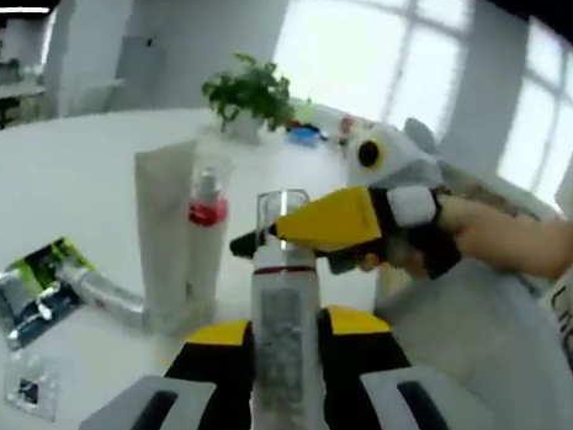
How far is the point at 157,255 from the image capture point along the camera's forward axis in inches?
6.92

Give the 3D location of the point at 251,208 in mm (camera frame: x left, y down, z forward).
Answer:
(69, -12, 522)

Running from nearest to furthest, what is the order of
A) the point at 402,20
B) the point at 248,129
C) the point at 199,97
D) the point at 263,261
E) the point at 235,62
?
the point at 263,261, the point at 248,129, the point at 402,20, the point at 235,62, the point at 199,97

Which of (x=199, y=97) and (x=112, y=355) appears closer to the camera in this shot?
(x=112, y=355)

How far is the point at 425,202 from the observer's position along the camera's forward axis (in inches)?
5.53

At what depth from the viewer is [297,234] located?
0.10m

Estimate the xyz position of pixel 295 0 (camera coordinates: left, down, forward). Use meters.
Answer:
(-0.090, -2.072, 1.922)

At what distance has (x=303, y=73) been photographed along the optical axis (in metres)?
2.20

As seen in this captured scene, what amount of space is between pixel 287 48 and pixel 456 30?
1681 mm

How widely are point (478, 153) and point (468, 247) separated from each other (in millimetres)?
2483

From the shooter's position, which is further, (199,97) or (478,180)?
(199,97)

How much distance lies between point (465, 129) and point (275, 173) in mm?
2141

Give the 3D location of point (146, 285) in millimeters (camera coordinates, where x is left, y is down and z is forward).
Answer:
(115, 60, 189)

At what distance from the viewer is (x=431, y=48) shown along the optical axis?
1.74 m

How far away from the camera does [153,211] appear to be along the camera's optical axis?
0.514ft

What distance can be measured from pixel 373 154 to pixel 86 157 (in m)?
0.65

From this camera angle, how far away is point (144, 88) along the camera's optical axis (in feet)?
8.90

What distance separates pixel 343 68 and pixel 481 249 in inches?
93.11

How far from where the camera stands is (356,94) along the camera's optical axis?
7.013ft

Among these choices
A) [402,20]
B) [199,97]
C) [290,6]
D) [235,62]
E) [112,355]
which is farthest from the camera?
[199,97]

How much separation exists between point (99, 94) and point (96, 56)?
179.0 cm

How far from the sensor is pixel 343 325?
9.1cm

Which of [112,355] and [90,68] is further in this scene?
[90,68]
